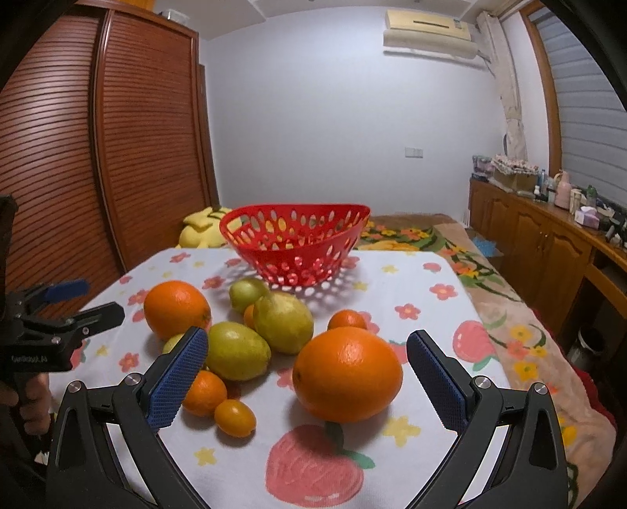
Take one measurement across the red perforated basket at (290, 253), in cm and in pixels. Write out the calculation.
True size ≈ 17.0 cm
Edge pixels: (231, 245), (354, 245)
Apparent size = 354 − 231 = 123 px
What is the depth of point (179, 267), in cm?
47.6
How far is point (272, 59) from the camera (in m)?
1.68
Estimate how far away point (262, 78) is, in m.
1.78
